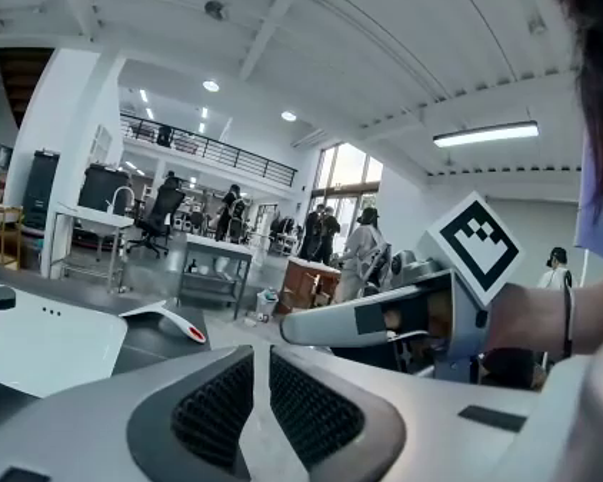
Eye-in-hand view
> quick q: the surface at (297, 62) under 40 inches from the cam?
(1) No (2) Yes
(1) No
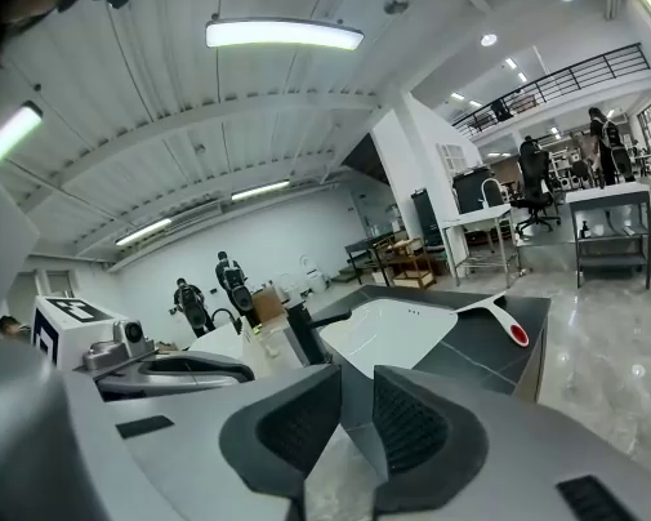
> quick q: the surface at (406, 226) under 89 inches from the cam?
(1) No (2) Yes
(1) No
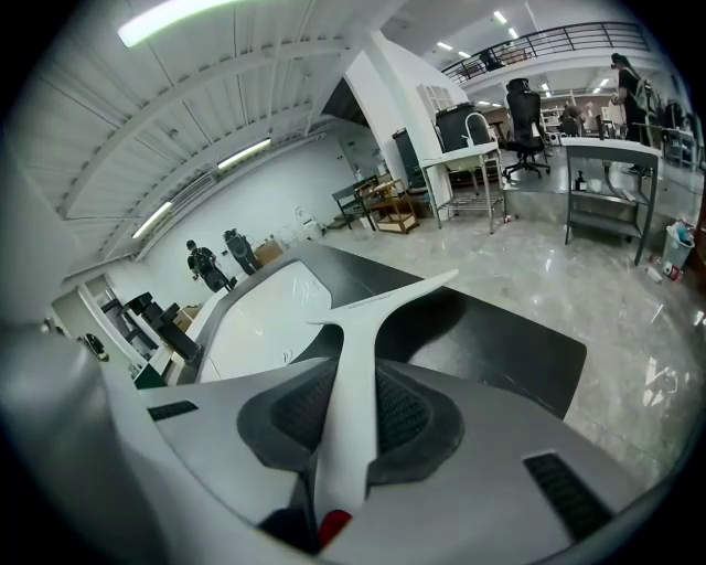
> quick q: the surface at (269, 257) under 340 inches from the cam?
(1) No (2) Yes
(2) Yes
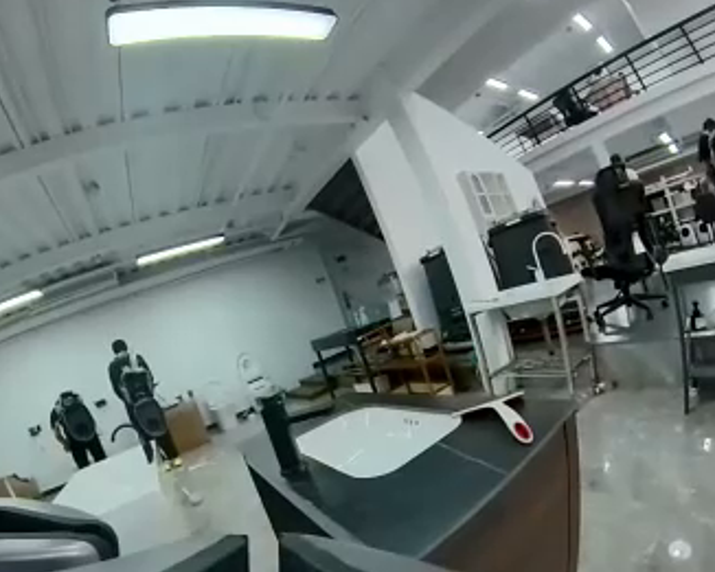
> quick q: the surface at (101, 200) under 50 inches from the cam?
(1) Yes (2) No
(2) No
